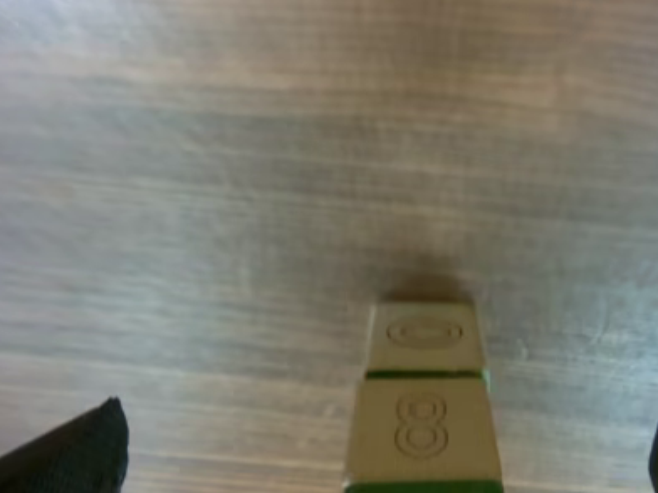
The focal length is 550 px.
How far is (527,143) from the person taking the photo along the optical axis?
0.131 meters

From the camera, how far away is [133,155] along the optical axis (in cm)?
14.9

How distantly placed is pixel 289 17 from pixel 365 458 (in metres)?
0.099

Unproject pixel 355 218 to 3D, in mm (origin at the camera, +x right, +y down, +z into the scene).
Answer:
(7, -7, 147)

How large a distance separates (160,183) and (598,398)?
5.67 inches

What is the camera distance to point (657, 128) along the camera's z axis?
12.4 centimetres

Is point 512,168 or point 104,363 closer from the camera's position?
point 512,168

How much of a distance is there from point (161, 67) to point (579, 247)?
0.117 meters

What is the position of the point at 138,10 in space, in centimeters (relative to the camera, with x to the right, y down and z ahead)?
(-4.4, -5.6, 13.2)

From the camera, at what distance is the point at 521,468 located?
0.586 ft

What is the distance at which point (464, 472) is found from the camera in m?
0.102

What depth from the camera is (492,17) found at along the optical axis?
120mm

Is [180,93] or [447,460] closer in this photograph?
[447,460]

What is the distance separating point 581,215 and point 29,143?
14.7 centimetres

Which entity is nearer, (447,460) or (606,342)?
(447,460)

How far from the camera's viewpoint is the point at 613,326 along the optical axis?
0.491 feet

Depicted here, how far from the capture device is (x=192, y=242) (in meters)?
0.158

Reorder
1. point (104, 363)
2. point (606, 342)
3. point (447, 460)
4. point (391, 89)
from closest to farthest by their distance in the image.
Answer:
point (447, 460) → point (391, 89) → point (606, 342) → point (104, 363)

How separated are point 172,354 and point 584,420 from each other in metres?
0.132

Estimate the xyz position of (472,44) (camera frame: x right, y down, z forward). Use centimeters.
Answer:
(3.4, -4.7, 12.3)

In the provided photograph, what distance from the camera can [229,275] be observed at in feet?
0.529

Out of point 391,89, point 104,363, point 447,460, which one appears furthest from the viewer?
point 104,363

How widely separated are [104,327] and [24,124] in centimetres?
6.4
